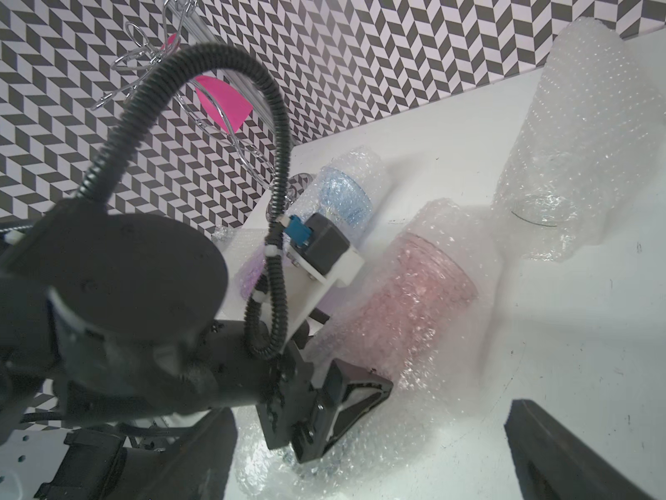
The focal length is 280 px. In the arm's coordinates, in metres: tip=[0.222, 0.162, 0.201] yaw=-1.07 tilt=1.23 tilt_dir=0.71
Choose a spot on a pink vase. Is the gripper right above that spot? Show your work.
Pink vase: at (422, 298)
Where the gripper would land: (467, 472)
Gap right in the image ≈ 0.007 m (measured in the arm's xy plane; from this camera angle, the point appears left of the landing spot)
Gap up in the image ≈ 0.107 m
Image right, in the arm's axes = (cos(yaw), sin(yaw)) = (cos(-1.07), sin(-1.07)) = (0.480, -0.877)
Image up, in the arm's axes = (-sin(yaw), cos(yaw)) = (0.877, 0.480)
Move = gap right * image right + gap up * image up = 0.007 * (0.480, -0.877) + 0.107 * (0.877, 0.480) = (0.097, 0.045) m
Goal = tip + move = (0.222, 0.162) + (0.097, 0.045) = (0.319, 0.207) m
Length of the move = sqrt(0.097^2 + 0.045^2) = 0.107 m
Lined up (within 0.02 m)? 0.107 >= 0.02, so no
